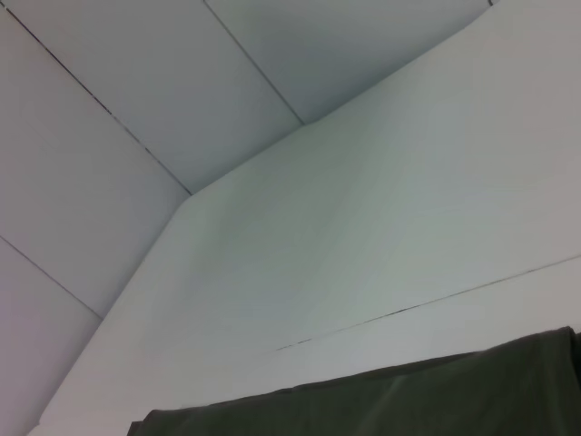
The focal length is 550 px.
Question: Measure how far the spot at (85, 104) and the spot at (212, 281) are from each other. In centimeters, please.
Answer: 58.9

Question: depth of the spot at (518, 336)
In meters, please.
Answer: 0.370

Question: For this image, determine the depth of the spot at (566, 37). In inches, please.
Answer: 24.6

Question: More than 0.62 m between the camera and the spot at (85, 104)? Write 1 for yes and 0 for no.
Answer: 1

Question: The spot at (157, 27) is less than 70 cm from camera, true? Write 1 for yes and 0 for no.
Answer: 0

